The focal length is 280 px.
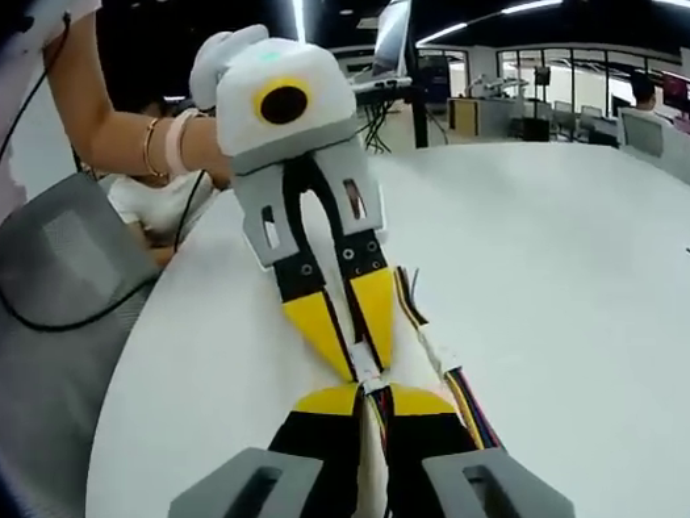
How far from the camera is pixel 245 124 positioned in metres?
0.114

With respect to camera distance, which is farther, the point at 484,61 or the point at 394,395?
the point at 484,61

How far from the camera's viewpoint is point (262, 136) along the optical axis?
0.122 meters

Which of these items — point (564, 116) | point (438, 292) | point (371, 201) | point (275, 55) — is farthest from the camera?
point (564, 116)

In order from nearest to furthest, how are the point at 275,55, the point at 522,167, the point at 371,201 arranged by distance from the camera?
the point at 275,55
the point at 371,201
the point at 522,167

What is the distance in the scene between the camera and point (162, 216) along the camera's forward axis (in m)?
0.666

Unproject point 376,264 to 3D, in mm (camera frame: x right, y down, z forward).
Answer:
(16, 3, 137)

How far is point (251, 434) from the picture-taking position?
116 mm

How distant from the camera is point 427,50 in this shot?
469.8cm

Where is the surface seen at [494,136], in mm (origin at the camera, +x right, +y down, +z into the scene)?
(2641, -2240, 4074)

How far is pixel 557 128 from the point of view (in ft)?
11.726

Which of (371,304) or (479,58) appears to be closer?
(371,304)

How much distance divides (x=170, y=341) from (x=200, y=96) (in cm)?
17.6

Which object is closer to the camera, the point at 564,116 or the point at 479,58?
the point at 564,116

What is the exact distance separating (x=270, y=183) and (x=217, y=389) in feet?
0.416

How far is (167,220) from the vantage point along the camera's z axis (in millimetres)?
677

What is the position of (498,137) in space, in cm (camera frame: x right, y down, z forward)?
(269.1, -220.1, 402.3)

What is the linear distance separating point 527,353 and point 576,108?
5.858m

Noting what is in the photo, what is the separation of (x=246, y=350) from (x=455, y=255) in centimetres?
17.3

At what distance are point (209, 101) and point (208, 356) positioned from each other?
0.159m

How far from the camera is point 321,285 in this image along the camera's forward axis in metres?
0.135

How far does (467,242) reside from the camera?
8.83 inches

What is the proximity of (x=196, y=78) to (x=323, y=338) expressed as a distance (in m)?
0.153
